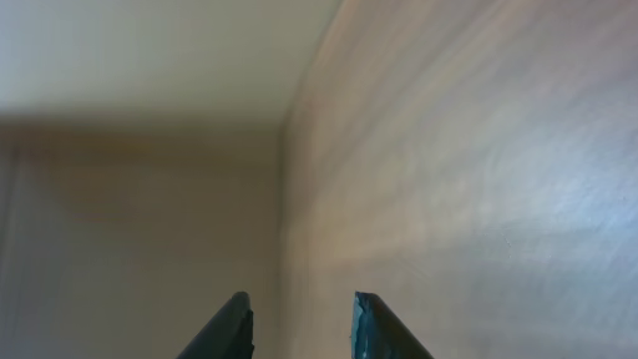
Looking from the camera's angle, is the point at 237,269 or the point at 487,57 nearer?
the point at 487,57

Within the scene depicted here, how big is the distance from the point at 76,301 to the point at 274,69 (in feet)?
2.161

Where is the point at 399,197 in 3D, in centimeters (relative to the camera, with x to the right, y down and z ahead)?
(7.9, 1.7, 40.1)

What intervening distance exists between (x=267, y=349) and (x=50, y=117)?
746mm

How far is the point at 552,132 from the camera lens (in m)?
0.229

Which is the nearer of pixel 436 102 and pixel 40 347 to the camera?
pixel 436 102

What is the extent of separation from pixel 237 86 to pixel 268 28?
0.201 meters

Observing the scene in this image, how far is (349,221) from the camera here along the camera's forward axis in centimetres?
52.7

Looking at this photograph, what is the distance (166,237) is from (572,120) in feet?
2.891

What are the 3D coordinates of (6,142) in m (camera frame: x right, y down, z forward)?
(-0.725, -0.085, 0.906)

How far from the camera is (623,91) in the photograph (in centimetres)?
19.1

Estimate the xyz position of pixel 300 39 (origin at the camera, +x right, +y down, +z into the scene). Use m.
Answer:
(-0.032, -0.245, 0.695)

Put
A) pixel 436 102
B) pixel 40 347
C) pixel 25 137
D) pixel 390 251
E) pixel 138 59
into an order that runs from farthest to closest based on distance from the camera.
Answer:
pixel 25 137 > pixel 40 347 > pixel 138 59 > pixel 390 251 > pixel 436 102

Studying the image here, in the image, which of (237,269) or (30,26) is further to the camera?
(237,269)

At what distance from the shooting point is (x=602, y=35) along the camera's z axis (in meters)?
0.201

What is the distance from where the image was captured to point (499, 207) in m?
0.267

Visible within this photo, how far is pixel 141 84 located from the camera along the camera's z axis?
0.814 meters

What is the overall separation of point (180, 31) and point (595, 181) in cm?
64.6

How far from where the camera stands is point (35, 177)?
90.6 centimetres

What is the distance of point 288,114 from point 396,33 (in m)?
0.543

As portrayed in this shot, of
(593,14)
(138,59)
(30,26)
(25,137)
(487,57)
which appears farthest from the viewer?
(25,137)

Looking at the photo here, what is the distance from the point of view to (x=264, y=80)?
2.683 feet

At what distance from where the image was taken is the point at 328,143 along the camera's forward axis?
2.073 feet
